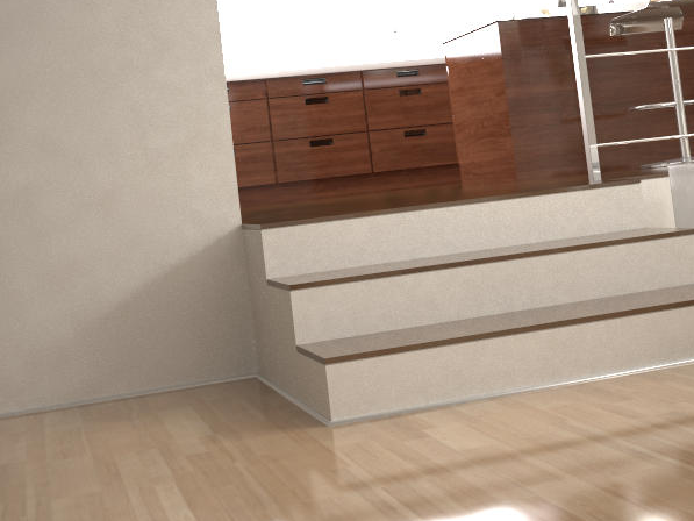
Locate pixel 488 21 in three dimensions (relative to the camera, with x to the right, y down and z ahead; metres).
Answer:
(0.67, -1.12, 4.72)

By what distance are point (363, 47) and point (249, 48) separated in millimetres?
806

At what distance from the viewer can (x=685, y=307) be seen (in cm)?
265

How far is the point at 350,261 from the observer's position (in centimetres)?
290

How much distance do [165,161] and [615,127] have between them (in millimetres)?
2655

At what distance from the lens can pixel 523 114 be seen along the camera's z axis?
4737 mm

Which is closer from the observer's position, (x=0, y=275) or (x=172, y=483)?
(x=172, y=483)

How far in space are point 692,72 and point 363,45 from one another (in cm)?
253

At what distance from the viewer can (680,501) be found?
65.1 inches

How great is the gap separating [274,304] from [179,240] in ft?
1.36

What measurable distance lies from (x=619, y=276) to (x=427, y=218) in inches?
21.5

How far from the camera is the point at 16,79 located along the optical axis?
9.28 ft

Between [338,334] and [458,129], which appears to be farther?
[458,129]

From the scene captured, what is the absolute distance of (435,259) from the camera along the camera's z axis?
2853 mm

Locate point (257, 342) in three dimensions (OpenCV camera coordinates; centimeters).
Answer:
(-26, 24, 304)

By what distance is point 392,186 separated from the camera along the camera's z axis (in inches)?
251

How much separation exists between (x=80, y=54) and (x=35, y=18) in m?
0.16

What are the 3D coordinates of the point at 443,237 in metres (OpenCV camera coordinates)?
(0.28, -0.07, 2.98)

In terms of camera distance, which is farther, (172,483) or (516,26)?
(516,26)

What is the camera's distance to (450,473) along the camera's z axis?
1.92 m

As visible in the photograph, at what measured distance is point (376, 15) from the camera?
22.0 ft

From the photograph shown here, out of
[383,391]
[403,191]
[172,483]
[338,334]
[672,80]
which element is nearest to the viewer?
[172,483]

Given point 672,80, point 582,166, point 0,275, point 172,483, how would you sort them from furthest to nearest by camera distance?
point 582,166, point 672,80, point 0,275, point 172,483
